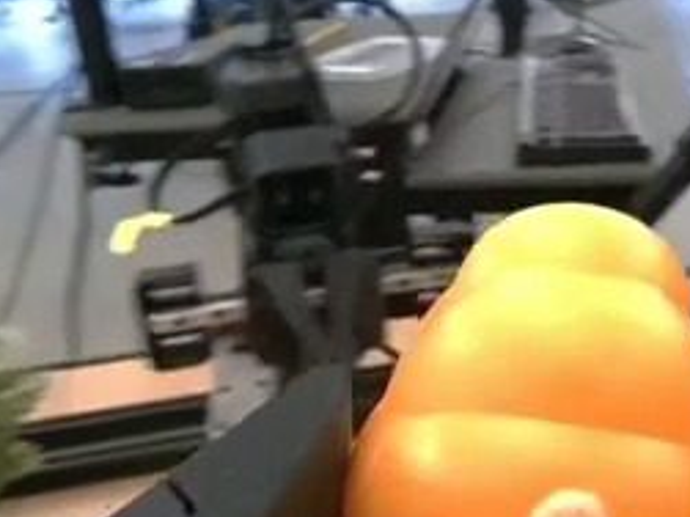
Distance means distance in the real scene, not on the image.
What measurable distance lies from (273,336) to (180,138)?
0.654m

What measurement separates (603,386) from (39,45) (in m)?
5.492

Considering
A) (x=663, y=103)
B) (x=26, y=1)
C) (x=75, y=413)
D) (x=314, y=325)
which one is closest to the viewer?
(x=314, y=325)

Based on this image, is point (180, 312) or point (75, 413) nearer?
point (180, 312)

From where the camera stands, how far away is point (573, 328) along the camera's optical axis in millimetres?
85

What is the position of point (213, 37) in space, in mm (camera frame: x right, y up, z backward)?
(-152, 263, -1091)

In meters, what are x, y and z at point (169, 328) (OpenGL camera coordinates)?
(-0.088, -0.036, -0.473)

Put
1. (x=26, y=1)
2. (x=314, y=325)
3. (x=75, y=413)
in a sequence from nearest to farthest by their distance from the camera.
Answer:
(x=314, y=325), (x=75, y=413), (x=26, y=1)

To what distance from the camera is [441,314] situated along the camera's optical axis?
9.6cm

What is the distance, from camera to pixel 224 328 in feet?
1.589

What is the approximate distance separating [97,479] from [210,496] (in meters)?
0.655

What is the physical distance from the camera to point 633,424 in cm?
8.3

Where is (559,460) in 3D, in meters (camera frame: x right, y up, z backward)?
(0.020, -0.019, -0.081)

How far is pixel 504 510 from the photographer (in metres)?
0.080

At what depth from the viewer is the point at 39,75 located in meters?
4.935

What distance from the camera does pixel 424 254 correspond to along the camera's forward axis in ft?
1.650

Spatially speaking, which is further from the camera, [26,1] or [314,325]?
[26,1]

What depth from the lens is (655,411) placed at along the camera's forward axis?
0.083 meters

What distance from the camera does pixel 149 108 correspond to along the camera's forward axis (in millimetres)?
1109

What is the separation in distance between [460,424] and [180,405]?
2.219 ft

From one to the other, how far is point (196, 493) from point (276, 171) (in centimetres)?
39.5
